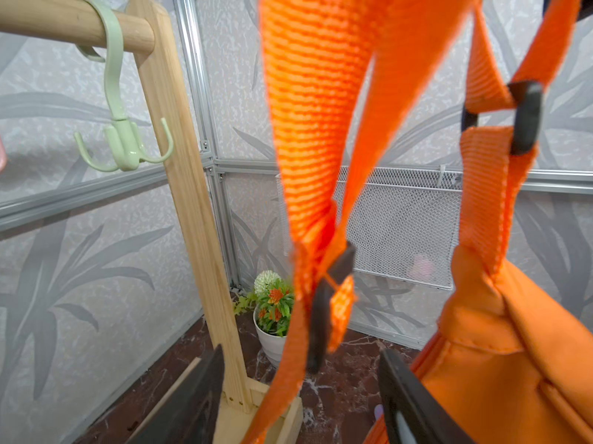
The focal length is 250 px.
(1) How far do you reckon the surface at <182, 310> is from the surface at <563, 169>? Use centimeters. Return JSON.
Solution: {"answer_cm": 86.1}
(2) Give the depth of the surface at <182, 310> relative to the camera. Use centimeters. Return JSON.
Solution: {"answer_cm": 68.9}
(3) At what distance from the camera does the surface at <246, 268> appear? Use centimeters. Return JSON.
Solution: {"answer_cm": 83.2}
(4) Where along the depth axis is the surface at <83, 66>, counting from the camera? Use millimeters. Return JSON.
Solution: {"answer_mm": 434}
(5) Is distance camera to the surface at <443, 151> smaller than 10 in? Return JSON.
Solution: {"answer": false}
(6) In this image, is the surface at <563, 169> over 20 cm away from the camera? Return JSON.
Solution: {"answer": true}
